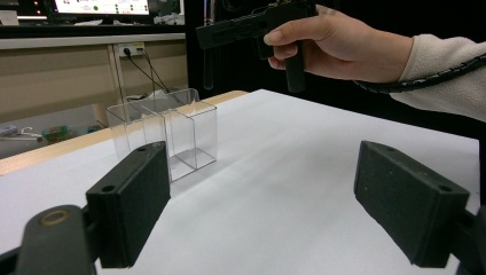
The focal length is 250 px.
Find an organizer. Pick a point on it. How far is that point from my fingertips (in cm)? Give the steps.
Where the fingertips would meet: pixel (264, 153), depth: about 11.4 cm
Organizer: pixel (171, 117), depth: about 29.3 cm
Ahead = object depth - fingertip depth = 29.3 - 11.4 = 17.9 cm
Right of the fingertips: about -9.4 cm
Down from the fingertips: about -3.1 cm
Straight-line distance = sqrt(ahead^2 + right^2 + down^2) = sqrt(17.9^2 + (-9.4)^2 + (-3.1)^2) = 20.5 cm
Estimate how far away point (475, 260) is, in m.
0.060
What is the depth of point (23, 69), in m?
1.334
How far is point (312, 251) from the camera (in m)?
0.246
